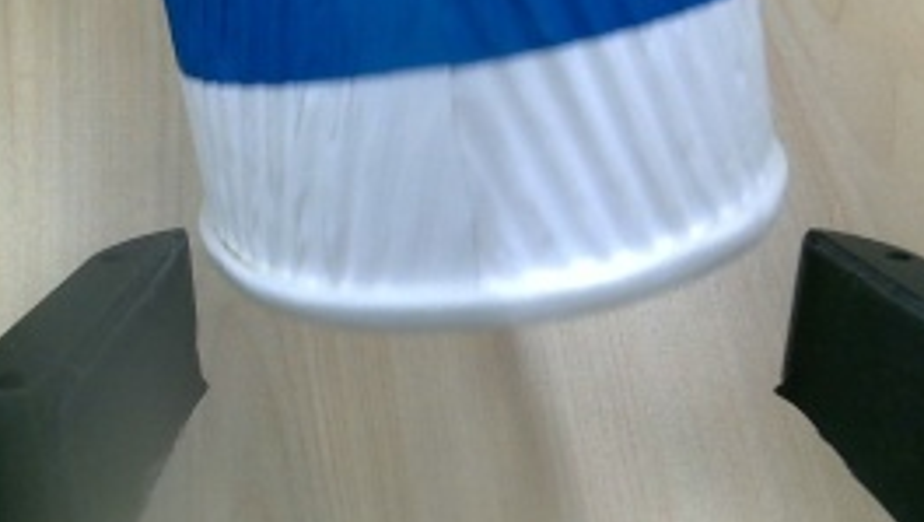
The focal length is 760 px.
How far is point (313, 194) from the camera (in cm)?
7.3
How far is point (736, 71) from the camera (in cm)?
7.4
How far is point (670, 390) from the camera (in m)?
0.177
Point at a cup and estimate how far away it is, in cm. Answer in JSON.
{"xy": [470, 68], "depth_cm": 6.4}
